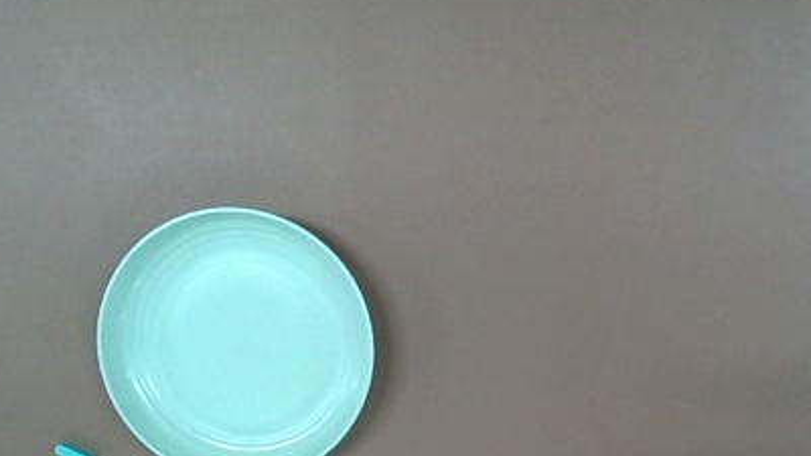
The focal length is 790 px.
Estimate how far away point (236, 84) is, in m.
0.552
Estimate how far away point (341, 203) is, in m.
0.562
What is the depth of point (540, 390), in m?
0.577
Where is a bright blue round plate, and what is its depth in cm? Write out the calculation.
Pixel: (236, 331)
Opposite edges: (98, 345), (374, 345)
Span in pixels = 374 - 98 = 276 px
Real span ~ 19.8 cm
Distance from the camera = focal length * real span / span in pixels = 790 * 19.8 / 276 = 56.7 cm
